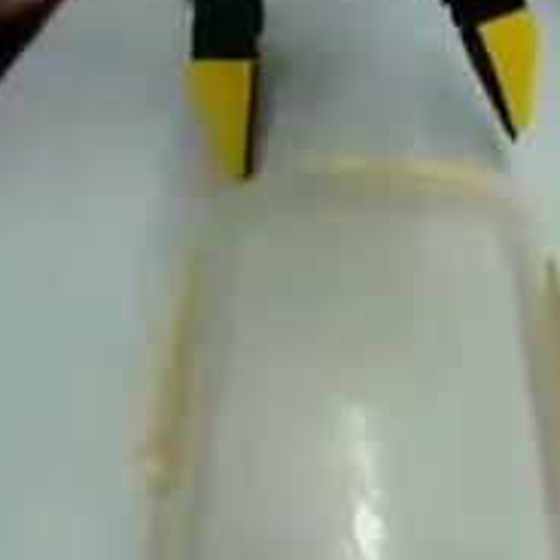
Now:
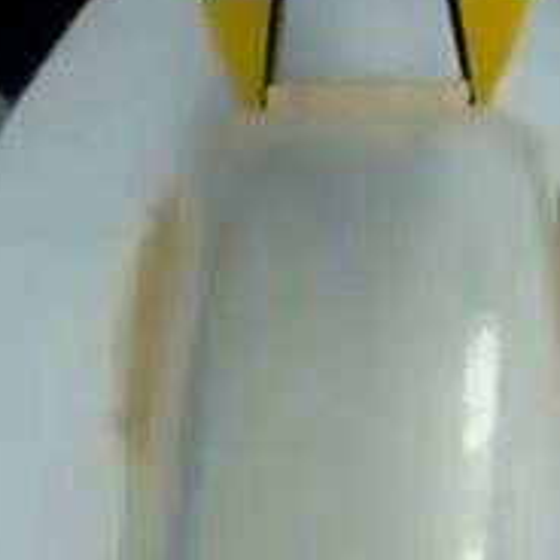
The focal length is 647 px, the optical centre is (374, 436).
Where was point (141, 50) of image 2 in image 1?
[84, 84]
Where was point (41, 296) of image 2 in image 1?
out of view
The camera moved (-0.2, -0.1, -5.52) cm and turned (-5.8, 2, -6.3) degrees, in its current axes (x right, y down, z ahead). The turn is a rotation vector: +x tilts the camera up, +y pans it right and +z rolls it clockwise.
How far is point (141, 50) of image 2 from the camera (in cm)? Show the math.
Match in image 1: (84, 84)
Lens distortion: too large to triangulate
Depth by eye: about 29.1 cm
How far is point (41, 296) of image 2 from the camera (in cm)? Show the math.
Match in image 1: out of view, so can't triangulate
Depth by eye: about 22.6 cm
